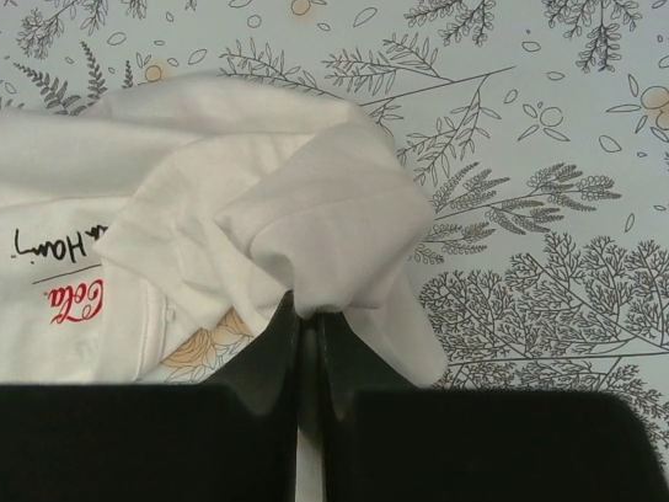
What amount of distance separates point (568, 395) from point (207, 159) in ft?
0.55

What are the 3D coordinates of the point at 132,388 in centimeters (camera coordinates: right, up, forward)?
(-1.4, -1.0, 3.4)

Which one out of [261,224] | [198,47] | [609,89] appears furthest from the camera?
[198,47]

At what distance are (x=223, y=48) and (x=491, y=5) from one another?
0.12 metres

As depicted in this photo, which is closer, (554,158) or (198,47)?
(554,158)

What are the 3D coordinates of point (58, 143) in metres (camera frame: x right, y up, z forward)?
(-0.118, 0.046, 0.199)

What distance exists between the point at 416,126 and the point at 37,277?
0.19 meters

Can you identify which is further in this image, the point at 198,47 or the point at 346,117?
the point at 198,47

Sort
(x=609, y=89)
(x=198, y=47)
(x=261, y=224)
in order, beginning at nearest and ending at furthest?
(x=261, y=224), (x=609, y=89), (x=198, y=47)

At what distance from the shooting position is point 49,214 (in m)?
0.21

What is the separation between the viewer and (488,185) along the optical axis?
0.662 feet

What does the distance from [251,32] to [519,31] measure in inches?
4.52

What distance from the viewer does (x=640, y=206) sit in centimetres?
19.1

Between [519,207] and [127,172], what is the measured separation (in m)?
0.17

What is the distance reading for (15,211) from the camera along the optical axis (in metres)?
0.21

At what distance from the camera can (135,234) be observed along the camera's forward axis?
208mm

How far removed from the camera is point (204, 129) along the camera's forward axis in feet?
0.65

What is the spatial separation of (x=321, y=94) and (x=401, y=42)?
0.04 metres

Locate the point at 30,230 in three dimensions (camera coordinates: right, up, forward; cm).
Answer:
(-13.9, 0.9, 21.3)

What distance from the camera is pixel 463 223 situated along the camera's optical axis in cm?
20.6

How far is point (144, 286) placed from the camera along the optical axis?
0.23m

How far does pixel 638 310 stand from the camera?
19.5 cm
